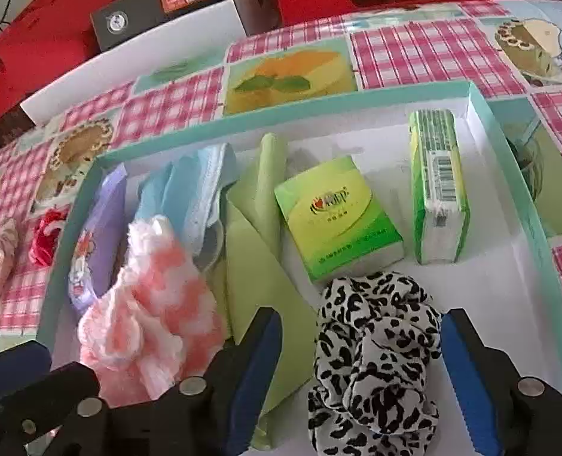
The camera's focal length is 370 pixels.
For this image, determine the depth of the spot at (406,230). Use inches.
7.3
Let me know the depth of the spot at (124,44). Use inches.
16.0
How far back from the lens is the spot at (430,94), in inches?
8.1
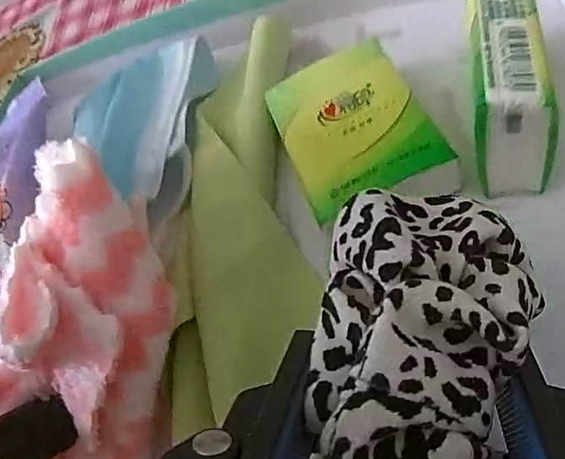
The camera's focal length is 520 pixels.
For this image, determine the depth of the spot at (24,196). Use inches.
8.0
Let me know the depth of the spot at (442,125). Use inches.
7.0
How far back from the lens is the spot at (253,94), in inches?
7.7
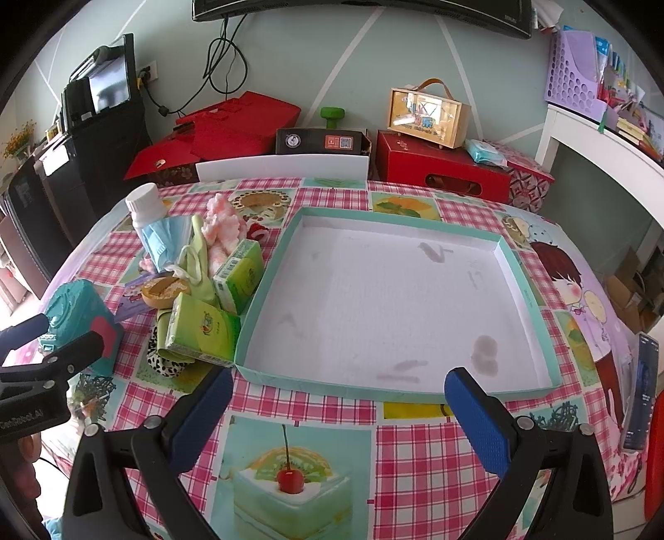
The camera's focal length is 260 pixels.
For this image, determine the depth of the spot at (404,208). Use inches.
15.2
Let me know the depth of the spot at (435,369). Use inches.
8.1
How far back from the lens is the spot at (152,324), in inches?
9.1
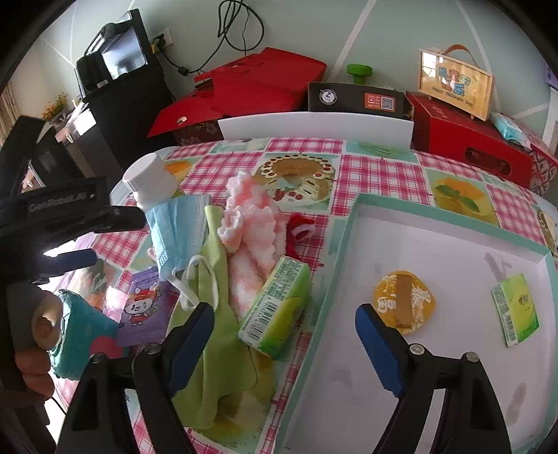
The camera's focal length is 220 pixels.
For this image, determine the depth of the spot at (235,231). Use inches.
6.1
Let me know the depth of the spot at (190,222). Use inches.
7.5
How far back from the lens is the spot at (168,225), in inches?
7.0
